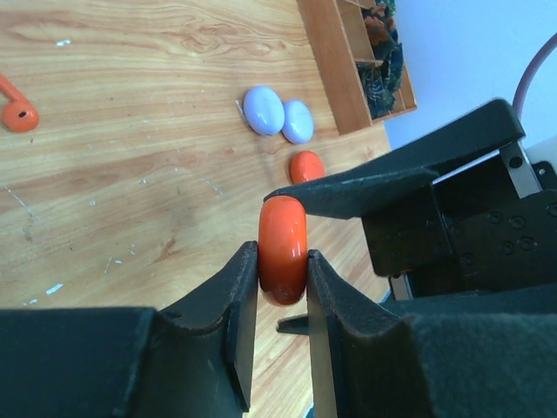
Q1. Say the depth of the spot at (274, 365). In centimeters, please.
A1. 30.8 cm.

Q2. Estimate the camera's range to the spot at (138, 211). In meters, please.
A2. 0.233 m.

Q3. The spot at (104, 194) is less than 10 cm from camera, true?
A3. No.

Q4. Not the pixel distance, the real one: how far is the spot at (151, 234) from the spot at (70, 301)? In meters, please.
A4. 0.064 m.

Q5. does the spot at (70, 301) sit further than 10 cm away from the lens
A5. Yes.

